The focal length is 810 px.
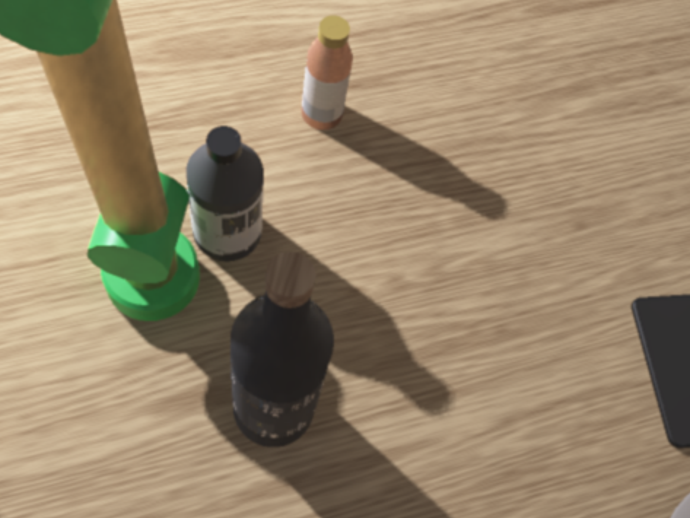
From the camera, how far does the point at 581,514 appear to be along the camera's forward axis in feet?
2.457

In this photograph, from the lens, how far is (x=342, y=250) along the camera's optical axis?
0.838 m

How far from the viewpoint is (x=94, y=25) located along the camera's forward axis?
0.416 meters

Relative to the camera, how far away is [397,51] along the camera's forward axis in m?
0.958

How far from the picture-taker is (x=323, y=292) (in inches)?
32.09

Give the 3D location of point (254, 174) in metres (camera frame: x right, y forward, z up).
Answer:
(-0.080, 0.719, 0.075)

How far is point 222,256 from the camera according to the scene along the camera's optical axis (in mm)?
806

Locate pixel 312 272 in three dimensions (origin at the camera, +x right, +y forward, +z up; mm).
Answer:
(-20, 492, -8)

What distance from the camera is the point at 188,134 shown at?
2.877ft

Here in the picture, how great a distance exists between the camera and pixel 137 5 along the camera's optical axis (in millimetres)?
945
